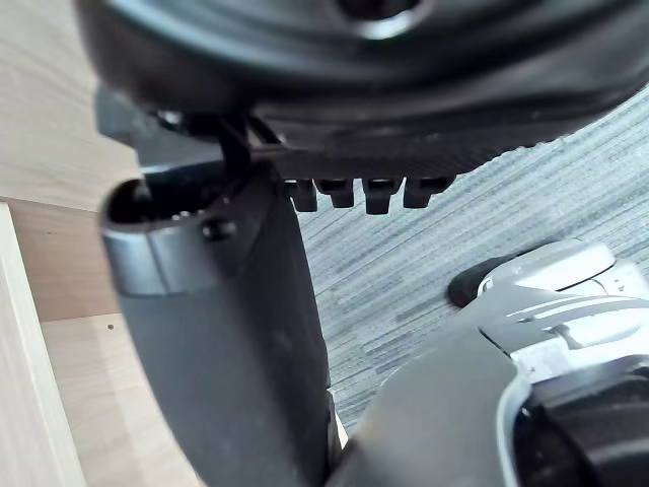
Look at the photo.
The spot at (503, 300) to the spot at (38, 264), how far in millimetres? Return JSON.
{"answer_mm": 552}
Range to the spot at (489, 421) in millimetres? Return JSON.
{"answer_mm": 70}
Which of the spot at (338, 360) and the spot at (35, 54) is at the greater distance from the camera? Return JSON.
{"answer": "spot at (338, 360)"}
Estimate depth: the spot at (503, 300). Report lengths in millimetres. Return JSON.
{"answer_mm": 172}
